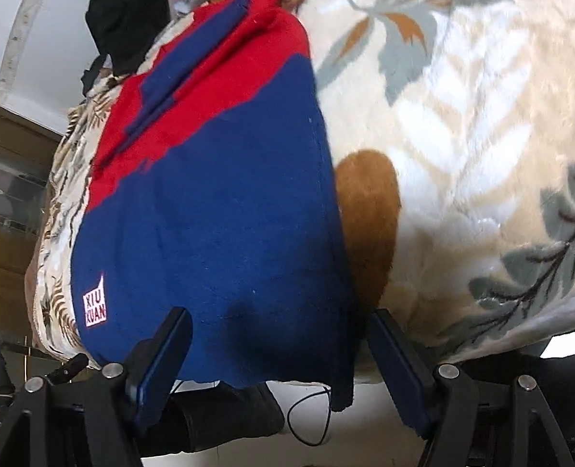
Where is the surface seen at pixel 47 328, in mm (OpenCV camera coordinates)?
(-518, 209, 460)

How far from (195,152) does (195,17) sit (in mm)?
341

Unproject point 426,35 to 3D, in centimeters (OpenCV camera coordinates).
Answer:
(8.0, -11.1, 12.6)

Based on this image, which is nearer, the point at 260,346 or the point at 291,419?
the point at 260,346

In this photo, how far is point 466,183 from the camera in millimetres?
104

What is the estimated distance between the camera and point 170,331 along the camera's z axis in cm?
9.4

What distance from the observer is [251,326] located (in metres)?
0.150

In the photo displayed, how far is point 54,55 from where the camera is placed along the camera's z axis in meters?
0.793

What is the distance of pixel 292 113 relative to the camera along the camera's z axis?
0.546 feet

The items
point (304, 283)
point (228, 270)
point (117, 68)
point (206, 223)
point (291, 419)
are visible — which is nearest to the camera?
point (304, 283)

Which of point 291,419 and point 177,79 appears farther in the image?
point 291,419

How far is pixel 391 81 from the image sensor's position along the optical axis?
136 millimetres

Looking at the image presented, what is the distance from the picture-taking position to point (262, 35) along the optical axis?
24.2 cm

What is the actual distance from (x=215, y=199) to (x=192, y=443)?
46.0cm

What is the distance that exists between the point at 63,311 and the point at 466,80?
1.812 feet

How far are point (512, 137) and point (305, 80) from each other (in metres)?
0.127

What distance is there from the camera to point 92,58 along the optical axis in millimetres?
884

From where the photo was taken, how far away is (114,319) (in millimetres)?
251

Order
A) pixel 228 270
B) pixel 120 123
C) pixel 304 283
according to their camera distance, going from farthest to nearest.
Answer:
pixel 120 123 → pixel 228 270 → pixel 304 283

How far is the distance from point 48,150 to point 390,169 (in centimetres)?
164.5

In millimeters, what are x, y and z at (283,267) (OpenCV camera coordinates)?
(-2, 16, 144)

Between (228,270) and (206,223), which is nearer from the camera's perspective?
(228,270)

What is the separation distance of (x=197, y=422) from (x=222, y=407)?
6.4cm
